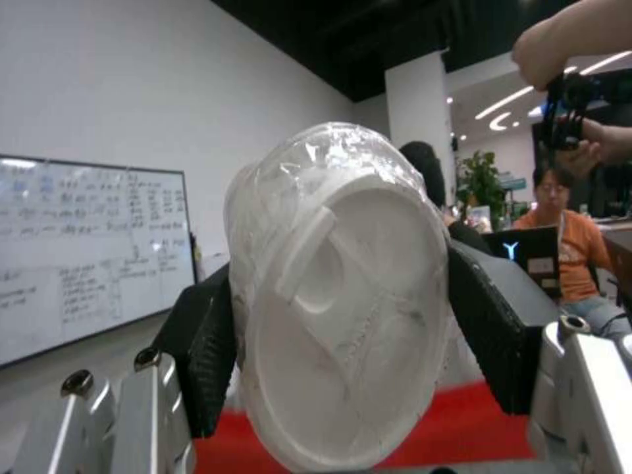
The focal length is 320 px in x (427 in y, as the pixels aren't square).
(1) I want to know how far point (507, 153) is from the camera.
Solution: Roughly 18.9 feet from the viewpoint.
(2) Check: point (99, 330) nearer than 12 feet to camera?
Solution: yes
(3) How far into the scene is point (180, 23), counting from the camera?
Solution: I'd say 10.1 feet.
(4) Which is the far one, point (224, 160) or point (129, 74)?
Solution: Point (224, 160) is further away.
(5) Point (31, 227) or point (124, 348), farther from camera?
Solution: Point (124, 348) is the farther one.
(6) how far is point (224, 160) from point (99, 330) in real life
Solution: Close to 5.8 feet.
